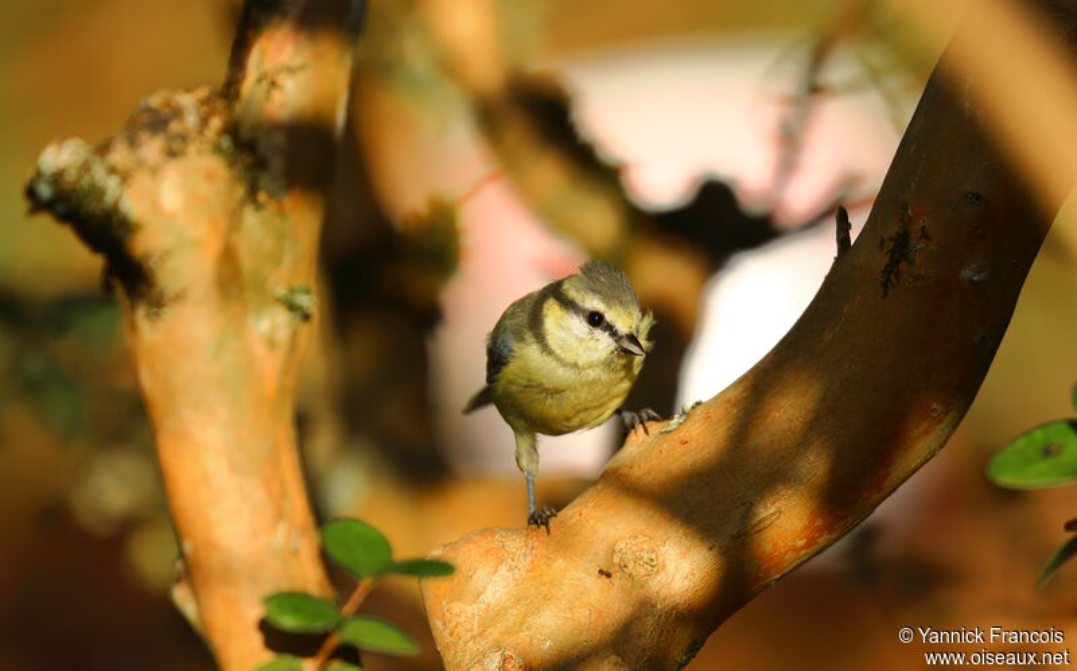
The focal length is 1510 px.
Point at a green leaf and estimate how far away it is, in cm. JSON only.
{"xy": [377, 636], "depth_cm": 33.0}
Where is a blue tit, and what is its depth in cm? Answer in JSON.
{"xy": [564, 361], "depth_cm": 40.7}
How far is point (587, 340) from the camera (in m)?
0.40
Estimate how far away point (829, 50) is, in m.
0.51
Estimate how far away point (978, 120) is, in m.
0.30
